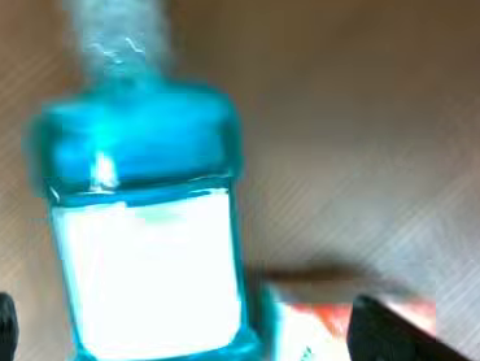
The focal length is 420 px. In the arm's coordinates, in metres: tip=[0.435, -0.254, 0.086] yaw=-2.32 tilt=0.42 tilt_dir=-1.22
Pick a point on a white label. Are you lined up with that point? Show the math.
White label: pixel (149, 270)
Spot straight below the gripper: (152, 251)
Gap right in the picture ≈ -0.001 m
Gap up in the picture ≈ -0.006 m
Picture right, in the arm's axes = (cos(yaw), sin(yaw)) = (cos(-2.32), sin(-2.32)) = (-0.681, -0.732)
Picture up, in the arm's axes = (-sin(yaw), cos(yaw)) = (0.732, -0.681)
Move = gap right × picture right + gap up × picture up = -0.001 × (-0.681, -0.732) + (-0.006) × (0.732, -0.681) = (-0.004, 0.005) m
Goal = tip + move = (0.435, -0.254) + (-0.004, 0.005) = (0.431, -0.249) m
Length of the move = √((-0.004)² + 0.005²) = 0.006 m
Lined up (within 0.02 m)? 0.006 < 0.02, so yes
